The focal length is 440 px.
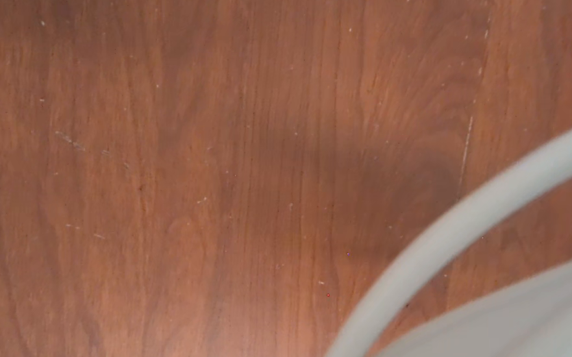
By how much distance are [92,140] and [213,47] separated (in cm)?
6.7

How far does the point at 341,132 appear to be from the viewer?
233mm

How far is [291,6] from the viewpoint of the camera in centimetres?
22.5

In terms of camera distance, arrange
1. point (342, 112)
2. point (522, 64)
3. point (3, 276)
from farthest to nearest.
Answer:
point (522, 64) → point (342, 112) → point (3, 276)

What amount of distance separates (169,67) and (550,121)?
0.222 meters

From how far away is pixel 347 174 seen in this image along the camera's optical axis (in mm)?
235

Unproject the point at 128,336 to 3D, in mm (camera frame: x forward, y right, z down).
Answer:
(209, -75, 72)

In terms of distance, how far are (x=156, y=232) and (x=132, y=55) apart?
0.074 meters

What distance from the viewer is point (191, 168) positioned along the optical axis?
8.46 inches

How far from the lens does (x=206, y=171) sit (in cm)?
21.6

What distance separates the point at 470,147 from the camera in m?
0.253

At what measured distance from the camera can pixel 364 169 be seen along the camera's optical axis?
23.7cm

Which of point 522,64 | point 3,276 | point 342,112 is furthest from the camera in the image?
point 522,64

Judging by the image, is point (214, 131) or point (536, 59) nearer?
point (214, 131)

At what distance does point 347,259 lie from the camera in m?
0.236

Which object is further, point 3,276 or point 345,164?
point 345,164

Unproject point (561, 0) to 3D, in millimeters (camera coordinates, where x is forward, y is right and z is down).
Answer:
(265, 164, -96)

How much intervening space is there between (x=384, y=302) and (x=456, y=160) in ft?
0.648

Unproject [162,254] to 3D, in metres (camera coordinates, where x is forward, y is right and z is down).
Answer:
(0.212, -0.059, 0.035)

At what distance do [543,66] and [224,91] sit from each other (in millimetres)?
191

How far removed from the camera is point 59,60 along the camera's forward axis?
0.201m

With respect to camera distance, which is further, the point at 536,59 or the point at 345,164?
the point at 536,59

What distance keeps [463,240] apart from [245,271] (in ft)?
0.533
